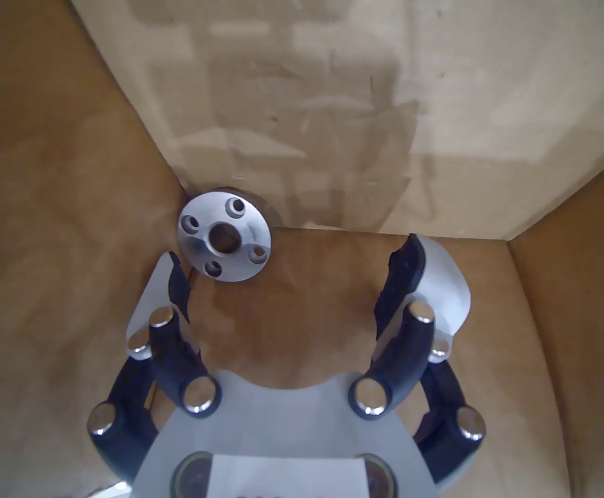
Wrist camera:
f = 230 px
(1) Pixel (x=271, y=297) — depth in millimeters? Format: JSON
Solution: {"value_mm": 151}
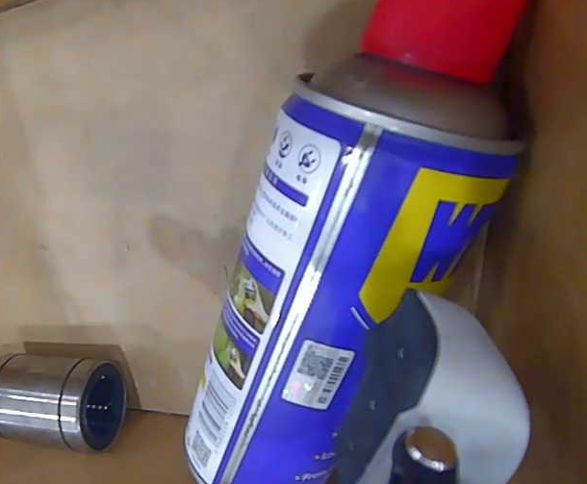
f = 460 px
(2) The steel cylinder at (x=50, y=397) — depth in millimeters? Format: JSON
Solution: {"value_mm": 209}
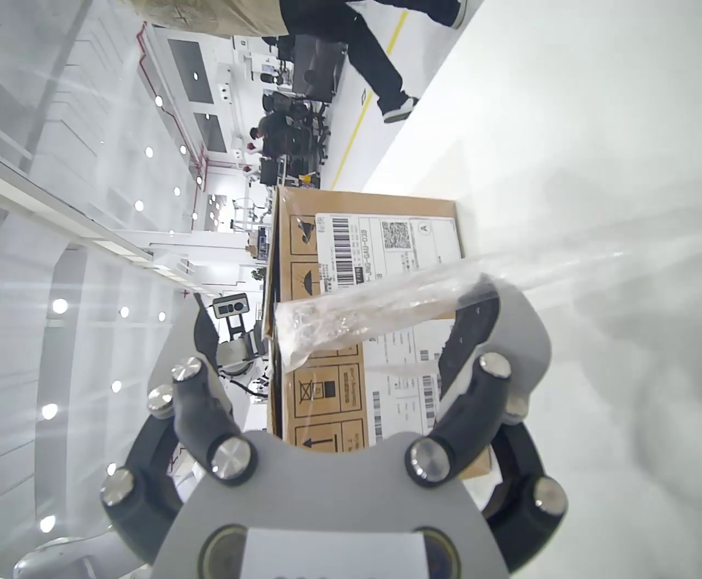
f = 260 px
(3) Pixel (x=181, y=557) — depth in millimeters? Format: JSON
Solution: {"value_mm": 43}
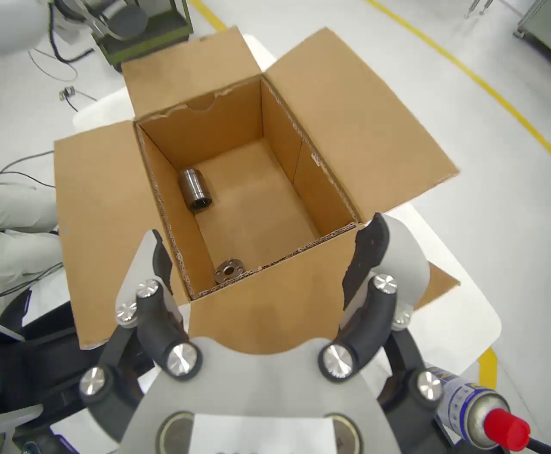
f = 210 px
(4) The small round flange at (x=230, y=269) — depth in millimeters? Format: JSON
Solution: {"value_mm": 385}
